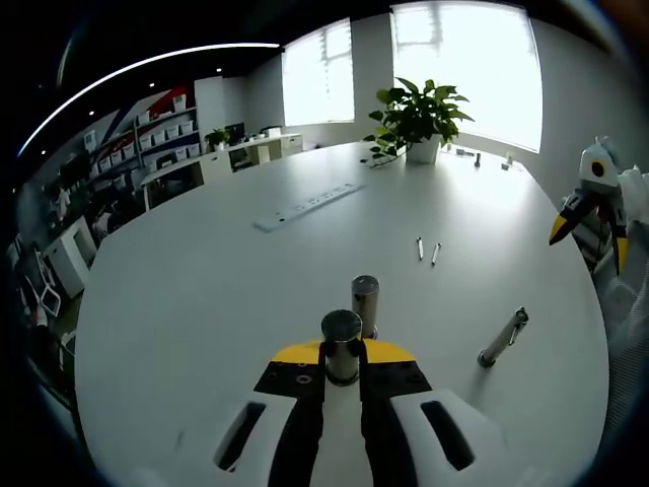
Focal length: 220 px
please estimate depth for the metal pin at pixel x=342, y=330
Answer in centimetres. Round it.

~10 centimetres

Camera distance of pixel x=492, y=387 (centimetres)? Round it.

~12 centimetres

Find the depth of pixel x=201, y=315. Answer in centimetres. Round it.

~20 centimetres

From the camera's point of view, which is nearer: pixel x=359, y=415 or pixel x=283, y=133?

Pixel x=359, y=415

Can you estimate how far the metal pin at pixel x=342, y=330 is from pixel x=422, y=80 (centimetres)? Round it.

~271 centimetres

Pixel x=313, y=97 is how far from the camera (centimetres)? Round it.

~288 centimetres

In this picture, how far from the camera is pixel x=422, y=80 (centimetres)? Round it.

~175 centimetres

What distance is there between pixel x=231, y=251 and pixel x=359, y=415 (centimetres)? Round it.

~28 centimetres

